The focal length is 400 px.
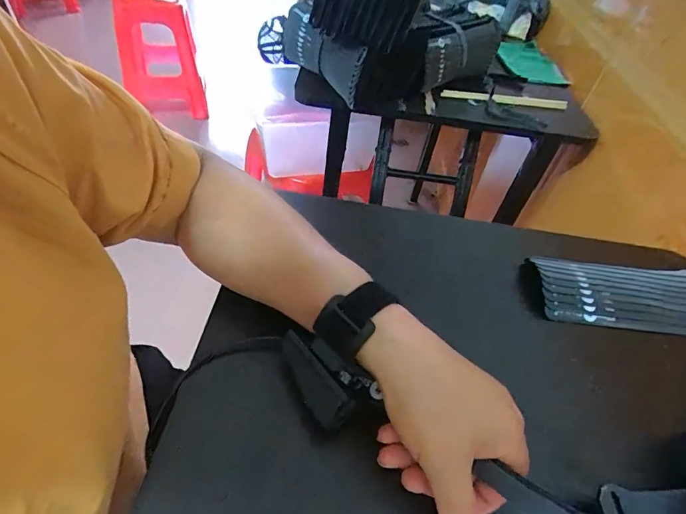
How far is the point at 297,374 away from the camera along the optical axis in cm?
30.8

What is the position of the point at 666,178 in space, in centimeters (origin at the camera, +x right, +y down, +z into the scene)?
(52.4, -12.8, 65.3)

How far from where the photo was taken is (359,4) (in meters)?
0.558

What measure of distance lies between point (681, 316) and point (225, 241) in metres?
0.417

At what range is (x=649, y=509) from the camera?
248 mm

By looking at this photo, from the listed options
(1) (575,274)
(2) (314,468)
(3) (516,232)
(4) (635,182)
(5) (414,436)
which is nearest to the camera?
(5) (414,436)

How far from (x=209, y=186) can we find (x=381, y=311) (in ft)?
0.569

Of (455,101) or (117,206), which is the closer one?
(117,206)

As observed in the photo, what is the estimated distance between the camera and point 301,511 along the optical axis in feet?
0.945

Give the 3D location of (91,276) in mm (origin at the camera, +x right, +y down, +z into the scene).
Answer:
(-151, 12, 241)

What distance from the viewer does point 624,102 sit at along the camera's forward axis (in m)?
0.616

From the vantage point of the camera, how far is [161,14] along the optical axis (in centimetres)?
147.1

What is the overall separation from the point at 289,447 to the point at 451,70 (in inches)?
24.58

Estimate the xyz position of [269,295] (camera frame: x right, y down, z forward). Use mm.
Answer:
(-56, 29, 310)

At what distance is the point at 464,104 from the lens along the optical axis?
25.39 inches

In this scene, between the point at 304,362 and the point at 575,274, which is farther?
the point at 575,274

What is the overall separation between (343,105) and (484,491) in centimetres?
54.0

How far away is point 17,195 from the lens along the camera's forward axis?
0.659 ft

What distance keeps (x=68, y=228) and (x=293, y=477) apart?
0.741 feet

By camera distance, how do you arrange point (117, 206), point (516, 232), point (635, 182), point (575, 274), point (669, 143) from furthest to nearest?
point (635, 182) > point (669, 143) > point (516, 232) > point (575, 274) > point (117, 206)

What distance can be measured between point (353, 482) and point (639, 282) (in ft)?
1.080

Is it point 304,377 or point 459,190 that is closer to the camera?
point 304,377

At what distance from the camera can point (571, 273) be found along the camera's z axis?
1.260ft
